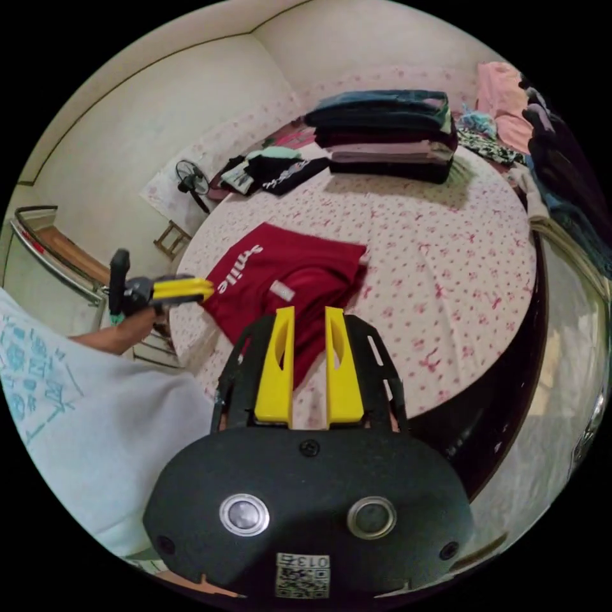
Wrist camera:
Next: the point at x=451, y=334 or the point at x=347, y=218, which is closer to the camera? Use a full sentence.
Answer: Of the point at x=451, y=334 and the point at x=347, y=218, the one in front from the camera's view is the point at x=451, y=334.
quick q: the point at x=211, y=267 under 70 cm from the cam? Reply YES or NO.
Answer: YES
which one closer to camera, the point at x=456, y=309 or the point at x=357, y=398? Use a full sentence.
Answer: Between the point at x=456, y=309 and the point at x=357, y=398, the one closer to the camera is the point at x=357, y=398.
